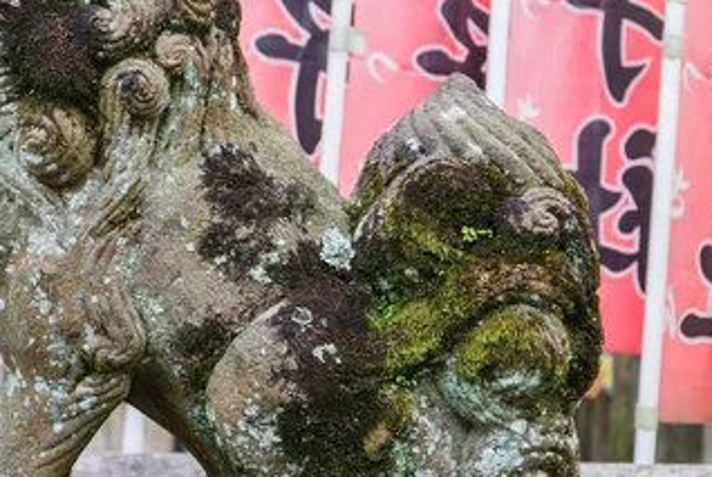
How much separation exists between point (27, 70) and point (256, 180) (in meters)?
0.36

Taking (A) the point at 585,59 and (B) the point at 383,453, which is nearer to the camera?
(B) the point at 383,453

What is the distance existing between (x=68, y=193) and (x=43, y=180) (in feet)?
0.13

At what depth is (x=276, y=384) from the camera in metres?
2.07

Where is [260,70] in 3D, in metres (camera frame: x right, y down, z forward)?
(-0.22, -0.39, 3.41)

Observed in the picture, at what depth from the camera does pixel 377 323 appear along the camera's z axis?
2.14m

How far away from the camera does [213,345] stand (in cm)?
210

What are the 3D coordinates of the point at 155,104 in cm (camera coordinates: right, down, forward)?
(-28, -19, 208)

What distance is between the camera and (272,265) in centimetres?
212

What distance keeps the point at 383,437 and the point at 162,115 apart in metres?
0.56

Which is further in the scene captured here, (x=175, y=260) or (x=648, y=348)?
(x=648, y=348)

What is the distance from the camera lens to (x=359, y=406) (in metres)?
2.09

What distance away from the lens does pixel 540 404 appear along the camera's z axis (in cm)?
214

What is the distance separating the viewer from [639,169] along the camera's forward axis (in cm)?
350

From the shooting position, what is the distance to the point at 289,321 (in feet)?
6.86

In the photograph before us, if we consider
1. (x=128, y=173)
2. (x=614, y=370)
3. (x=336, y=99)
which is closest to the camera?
(x=128, y=173)

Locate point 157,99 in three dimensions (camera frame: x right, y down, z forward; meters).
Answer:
(-0.28, -0.20, 2.08)

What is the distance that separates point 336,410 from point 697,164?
1.73 m

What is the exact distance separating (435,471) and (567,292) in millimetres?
319

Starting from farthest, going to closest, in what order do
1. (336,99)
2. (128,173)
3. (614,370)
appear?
1. (614,370)
2. (336,99)
3. (128,173)

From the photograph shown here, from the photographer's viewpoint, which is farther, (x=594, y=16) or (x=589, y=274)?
(x=594, y=16)

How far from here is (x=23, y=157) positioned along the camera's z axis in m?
2.06

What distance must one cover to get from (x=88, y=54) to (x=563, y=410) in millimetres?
856
